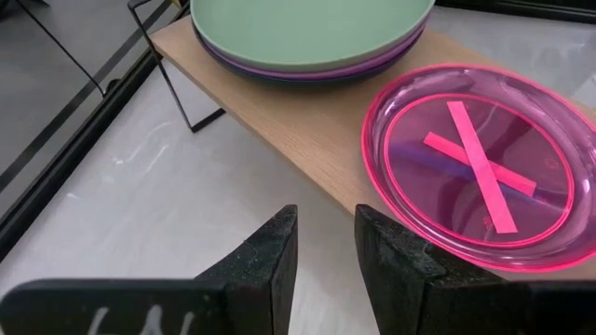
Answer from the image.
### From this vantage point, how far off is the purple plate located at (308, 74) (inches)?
8.2 inches.

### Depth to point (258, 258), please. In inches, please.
2.6 inches.

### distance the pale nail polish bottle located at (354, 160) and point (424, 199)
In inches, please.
I don't see any pale nail polish bottle in this image.

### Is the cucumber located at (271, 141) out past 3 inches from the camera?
I'd need a view that shows the cucumber, and this one doesn't.

